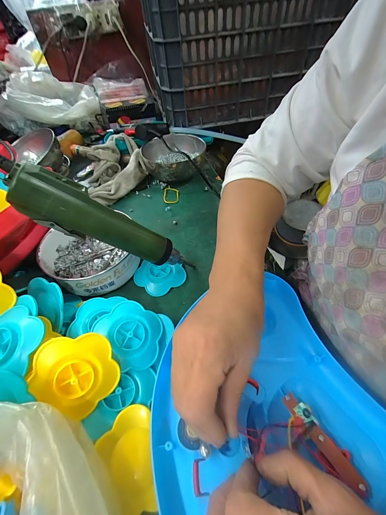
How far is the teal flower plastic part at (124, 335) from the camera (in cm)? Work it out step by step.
Edge pixels: (113, 309), (154, 364)
Actual size ≈ 8.2 cm
Size in pixels = sqrt((154 - 113)^2 + (364 - 309)^2) = 69 px
Focal length ≈ 230 px
Distance = focal length * actual size / size in pixels = 230 * 8.2 / 69 = 27.3 cm
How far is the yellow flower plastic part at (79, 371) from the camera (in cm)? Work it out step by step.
Edge pixels: (27, 378), (120, 378)
Actual size ≈ 9.2 cm
Size in pixels = 120 - 27 = 93 px
Distance = focal length * actual size / size in pixels = 230 * 9.2 / 93 = 22.8 cm
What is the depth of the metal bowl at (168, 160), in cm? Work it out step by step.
Edge pixels: (141, 155), (205, 155)
Actual size ≈ 15.1 cm
Size in pixels = 205 - 141 = 64 px
Distance = focal length * actual size / size in pixels = 230 * 15.1 / 64 = 54.3 cm
